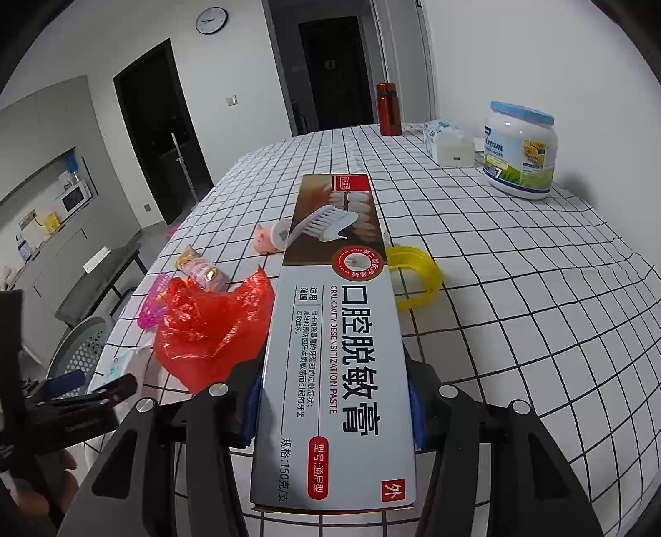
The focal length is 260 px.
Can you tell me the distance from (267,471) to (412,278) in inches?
8.49

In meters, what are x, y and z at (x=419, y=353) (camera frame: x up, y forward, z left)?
(-0.065, 0.180, -0.068)

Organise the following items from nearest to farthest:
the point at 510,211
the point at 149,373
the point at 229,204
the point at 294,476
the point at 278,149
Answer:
the point at 294,476 → the point at 149,373 → the point at 510,211 → the point at 229,204 → the point at 278,149

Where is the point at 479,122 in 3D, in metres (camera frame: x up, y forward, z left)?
(0.522, 0.679, -0.518)

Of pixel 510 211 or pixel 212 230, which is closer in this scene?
pixel 510 211

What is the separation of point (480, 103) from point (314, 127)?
291.6 cm

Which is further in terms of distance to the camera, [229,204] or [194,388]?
[229,204]

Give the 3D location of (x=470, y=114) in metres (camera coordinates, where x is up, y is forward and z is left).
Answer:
(0.587, 0.729, -0.518)

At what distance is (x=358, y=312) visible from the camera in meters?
0.103

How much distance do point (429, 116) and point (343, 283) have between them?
222.1 cm

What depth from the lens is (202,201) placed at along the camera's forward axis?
0.565 metres

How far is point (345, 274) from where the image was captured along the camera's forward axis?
118 millimetres

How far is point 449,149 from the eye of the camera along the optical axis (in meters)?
0.444

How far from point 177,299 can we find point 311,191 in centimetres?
15.7

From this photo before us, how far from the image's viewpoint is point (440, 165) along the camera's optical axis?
476 mm

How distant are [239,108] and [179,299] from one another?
2.290 meters

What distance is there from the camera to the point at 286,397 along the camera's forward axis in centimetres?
7.9

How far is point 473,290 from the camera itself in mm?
216

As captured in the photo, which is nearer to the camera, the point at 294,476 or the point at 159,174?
the point at 294,476

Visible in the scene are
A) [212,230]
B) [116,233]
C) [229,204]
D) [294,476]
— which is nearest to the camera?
[294,476]

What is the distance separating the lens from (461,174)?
0.432m

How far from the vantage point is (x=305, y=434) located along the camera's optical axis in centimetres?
6.9

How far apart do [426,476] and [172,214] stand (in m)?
3.310
